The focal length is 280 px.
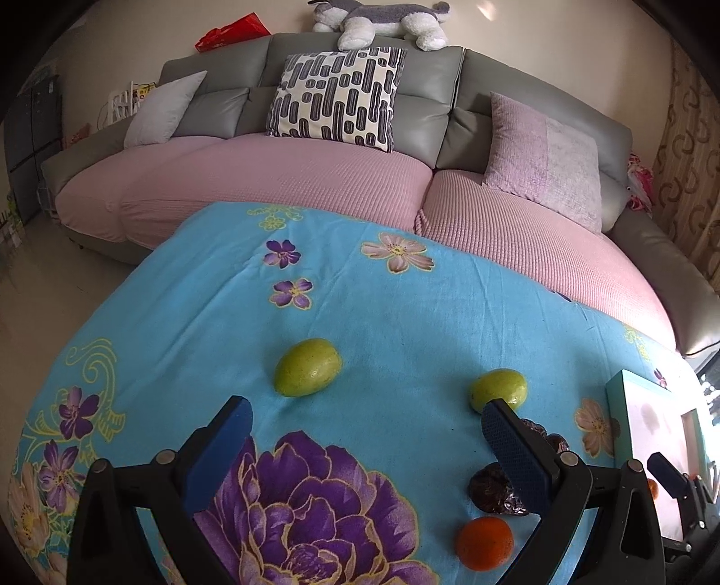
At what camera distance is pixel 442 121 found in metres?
0.720

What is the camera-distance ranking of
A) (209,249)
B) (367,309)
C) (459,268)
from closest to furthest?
(367,309) < (209,249) < (459,268)

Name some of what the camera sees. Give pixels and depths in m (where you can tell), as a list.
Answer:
- grey sofa (426, 120): 0.707 m
- orange (486, 542)

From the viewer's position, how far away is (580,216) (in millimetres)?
554

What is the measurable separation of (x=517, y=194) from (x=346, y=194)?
1.538ft

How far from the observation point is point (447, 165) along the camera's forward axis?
77.7 cm

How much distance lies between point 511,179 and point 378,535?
760 millimetres

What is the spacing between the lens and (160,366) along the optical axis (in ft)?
0.571

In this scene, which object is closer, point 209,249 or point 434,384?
point 434,384

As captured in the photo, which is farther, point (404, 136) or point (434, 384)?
point (404, 136)

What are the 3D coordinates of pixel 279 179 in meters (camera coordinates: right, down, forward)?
(-0.159, -0.259, 0.454)

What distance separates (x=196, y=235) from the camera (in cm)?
29.0

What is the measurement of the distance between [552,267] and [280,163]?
57.1cm

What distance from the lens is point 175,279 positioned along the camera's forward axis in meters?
0.236

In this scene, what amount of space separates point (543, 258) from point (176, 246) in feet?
1.817

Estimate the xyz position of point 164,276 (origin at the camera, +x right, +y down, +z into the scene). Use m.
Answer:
(-0.213, -0.044, 0.236)

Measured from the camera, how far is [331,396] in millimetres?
194

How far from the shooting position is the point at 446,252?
0.344m
